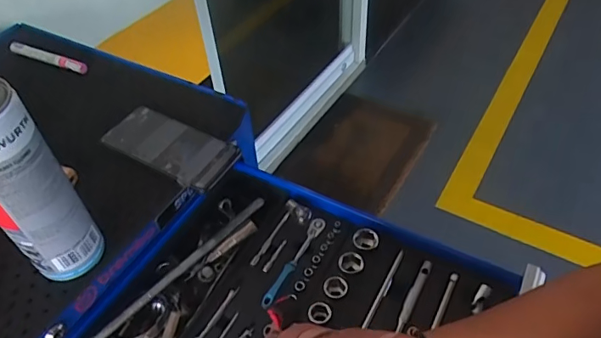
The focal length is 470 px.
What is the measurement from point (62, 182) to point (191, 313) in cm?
19.7

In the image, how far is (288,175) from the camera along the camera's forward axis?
5.872 ft

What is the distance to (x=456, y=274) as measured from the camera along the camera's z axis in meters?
0.525

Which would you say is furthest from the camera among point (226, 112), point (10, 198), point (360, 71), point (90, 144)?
point (360, 71)

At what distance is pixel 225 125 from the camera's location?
646 mm

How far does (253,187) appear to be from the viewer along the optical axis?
0.615m

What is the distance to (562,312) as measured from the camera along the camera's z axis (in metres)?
0.379

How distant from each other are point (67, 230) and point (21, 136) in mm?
104

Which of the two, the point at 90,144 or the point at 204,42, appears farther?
the point at 204,42

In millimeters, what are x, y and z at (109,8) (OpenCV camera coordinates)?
(-466, -392, 1150)

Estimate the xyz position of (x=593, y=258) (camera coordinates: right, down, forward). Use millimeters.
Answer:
(887, 271, 1429)

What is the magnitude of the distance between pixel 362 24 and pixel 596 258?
1.503m

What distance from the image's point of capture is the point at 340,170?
179.6 cm

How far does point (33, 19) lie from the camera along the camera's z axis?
1130 millimetres

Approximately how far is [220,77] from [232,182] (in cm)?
77.9

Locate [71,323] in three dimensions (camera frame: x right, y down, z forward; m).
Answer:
(-0.220, 0.148, 0.454)

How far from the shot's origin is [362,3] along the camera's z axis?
241.5 cm

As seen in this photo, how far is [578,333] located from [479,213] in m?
1.274

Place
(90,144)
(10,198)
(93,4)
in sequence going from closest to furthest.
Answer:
1. (10,198)
2. (90,144)
3. (93,4)

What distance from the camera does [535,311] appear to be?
38.7 cm

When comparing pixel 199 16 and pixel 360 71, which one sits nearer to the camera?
pixel 199 16

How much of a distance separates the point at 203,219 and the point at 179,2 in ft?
2.478

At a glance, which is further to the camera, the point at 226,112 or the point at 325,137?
the point at 325,137
